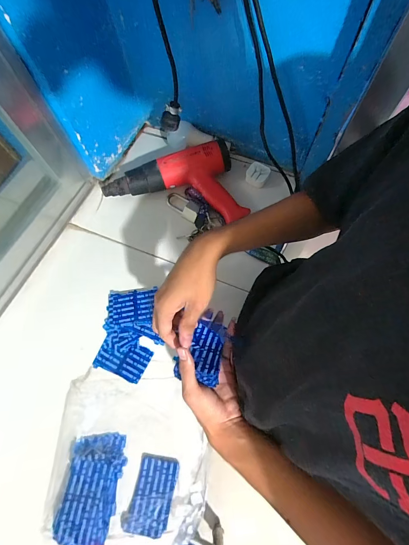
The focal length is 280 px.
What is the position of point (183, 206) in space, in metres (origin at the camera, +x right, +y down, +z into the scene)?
(-0.042, -0.145, 0.589)

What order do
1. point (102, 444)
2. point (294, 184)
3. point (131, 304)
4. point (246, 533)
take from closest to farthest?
point (102, 444) < point (131, 304) < point (294, 184) < point (246, 533)

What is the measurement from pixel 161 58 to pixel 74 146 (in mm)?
241

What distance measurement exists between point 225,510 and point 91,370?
100.9 centimetres

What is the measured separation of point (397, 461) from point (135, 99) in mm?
684

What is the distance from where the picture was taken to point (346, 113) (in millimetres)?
405

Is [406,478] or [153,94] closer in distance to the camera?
[406,478]

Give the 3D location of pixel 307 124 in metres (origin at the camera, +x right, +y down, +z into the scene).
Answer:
(0.194, -0.281, 0.484)

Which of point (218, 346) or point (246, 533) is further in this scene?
point (246, 533)

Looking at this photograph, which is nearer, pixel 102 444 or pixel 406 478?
pixel 406 478

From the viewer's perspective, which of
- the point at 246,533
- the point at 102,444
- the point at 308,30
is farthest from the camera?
the point at 246,533

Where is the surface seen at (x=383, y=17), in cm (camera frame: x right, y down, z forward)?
(20.9, -29.8, 27.7)

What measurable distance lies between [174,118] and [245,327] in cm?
41.7

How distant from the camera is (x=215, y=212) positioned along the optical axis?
56.3cm

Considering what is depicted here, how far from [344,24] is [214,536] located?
1392 mm

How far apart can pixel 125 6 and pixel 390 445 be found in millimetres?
652

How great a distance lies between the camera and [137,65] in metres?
0.525

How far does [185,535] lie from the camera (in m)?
0.419

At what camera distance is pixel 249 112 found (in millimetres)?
530

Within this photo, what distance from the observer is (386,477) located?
0.591 ft

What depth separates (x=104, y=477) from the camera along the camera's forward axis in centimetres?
45.2

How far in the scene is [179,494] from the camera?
454 millimetres

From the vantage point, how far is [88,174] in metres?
0.611
